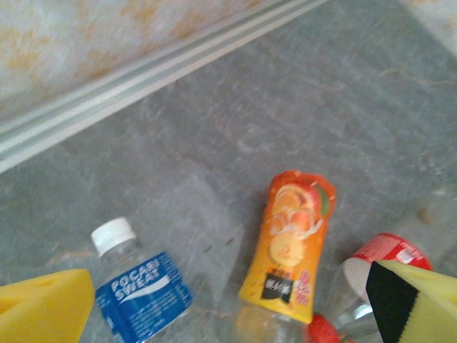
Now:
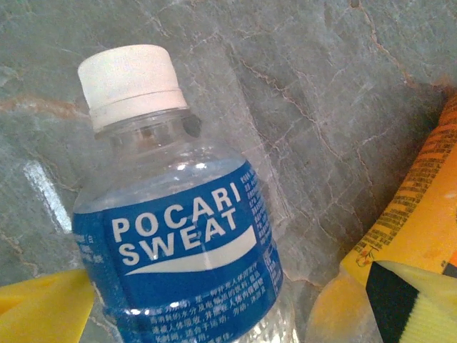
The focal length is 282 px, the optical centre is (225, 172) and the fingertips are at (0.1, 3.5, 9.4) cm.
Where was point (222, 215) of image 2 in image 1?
[151, 272]
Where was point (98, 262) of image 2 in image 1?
[108, 304]
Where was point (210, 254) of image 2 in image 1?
[148, 288]
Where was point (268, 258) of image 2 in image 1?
[178, 288]
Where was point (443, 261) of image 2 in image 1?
[265, 273]
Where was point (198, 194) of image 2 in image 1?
[142, 265]
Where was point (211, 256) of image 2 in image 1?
[148, 289]
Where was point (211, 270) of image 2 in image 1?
[149, 294]
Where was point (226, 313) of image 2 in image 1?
[157, 311]
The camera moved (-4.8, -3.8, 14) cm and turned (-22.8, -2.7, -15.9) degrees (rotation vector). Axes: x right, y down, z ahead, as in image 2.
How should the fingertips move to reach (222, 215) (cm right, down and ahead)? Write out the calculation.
In image 1: (151, 272)
Lens distortion: small
Corrected for the turn = (151, 272) rotated by (22.8, 2.7, 15.9) degrees = (160, 136)
Disparity in y = 136 - 215 = -79 px
Pixels from centre = 136 - 172 = -36 px
Depth = (focal length * move down - pixels from centre * move ahead) / disparity = (282 * (-3.8) - (-36) * 14) / (-79) = (-1071.6 - (-504)) / (-79) = -567.6 / (-79) = 7.2 cm
Right of the camera = (x - centre x) * depth / focal length = (222 - 225) * 7.2 / 282 = -0.1 cm
Down from the camera = (y - centre y) * depth / focal length = (215 - 172) * 7.2 / 282 = 1.1 cm
From the fingertips = (right, down, depth) - fingertips = (-0.1, 1.1, 7.2) - (0.1, 3.5, 9.4) = (-0.2, -2.4, -2.2) cm
Between the fingers? no
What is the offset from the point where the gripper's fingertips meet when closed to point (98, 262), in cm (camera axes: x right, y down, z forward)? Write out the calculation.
In image 1: (108, 304)
Lens distortion: small
Corrected for the turn = (108, 304) rotated by (22.8, 2.7, 15.9) degrees = (117, 152)
Disparity in y = 152 - 262 = -110 px
Pixels from centre = 152 - 172 = -20 px
Depth = (focal length * move down - pixels from centre * move ahead) / disparity = (282 * (-3.8) - (-20) * 14) / (-110) = (-1071.6 - (-280)) / (-110) = -791.6 / (-110) = 7.2 cm
Right of the camera = (x - centre x) * depth / focal length = (98 - 225) * 7.2 / 282 = -3.2 cm
Down from the camera = (y - centre y) * depth / focal length = (262 - 172) * 7.2 / 282 = 2.3 cm
From the fingertips = (right, down, depth) - fingertips = (-3.2, 2.3, 7.2) - (0.1, 3.5, 9.4) = (-3.3, -1.2, -2.2) cm
Between the fingers? no
